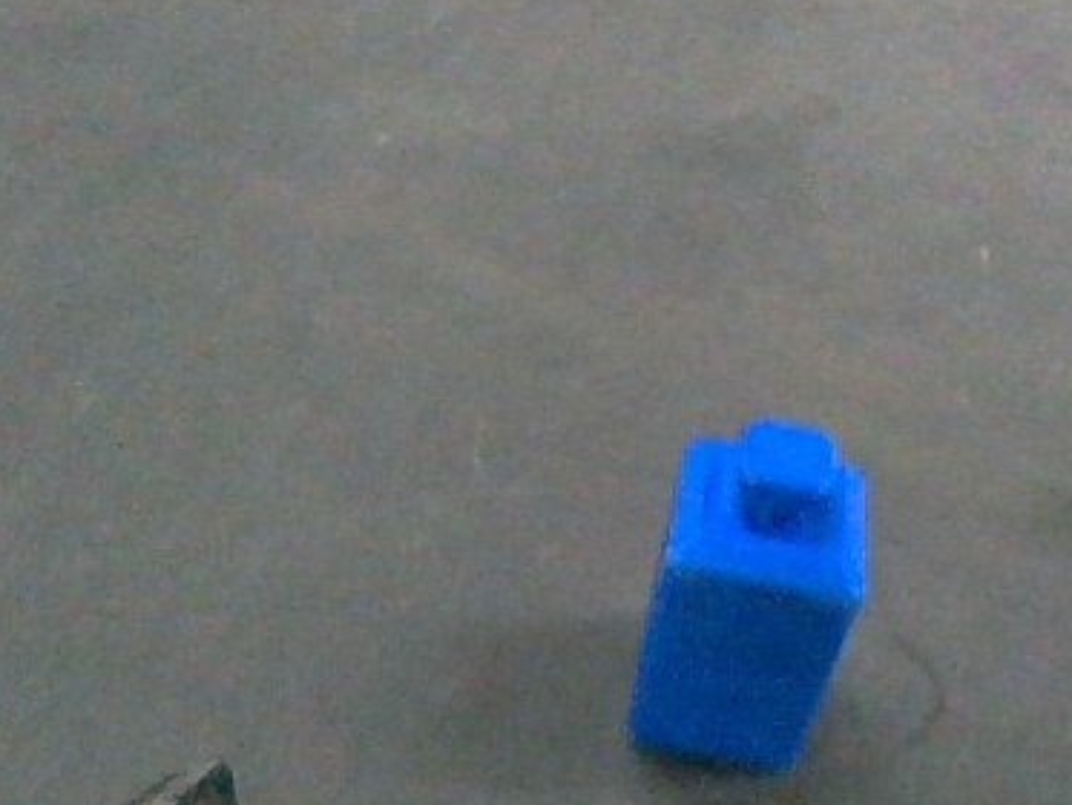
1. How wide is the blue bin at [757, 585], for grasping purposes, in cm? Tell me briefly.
Width-wise, the blue bin at [757, 585] comes in at 4.6 cm.
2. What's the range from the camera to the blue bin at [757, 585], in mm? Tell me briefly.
The z-distance from the camera to the blue bin at [757, 585] is 266 mm.
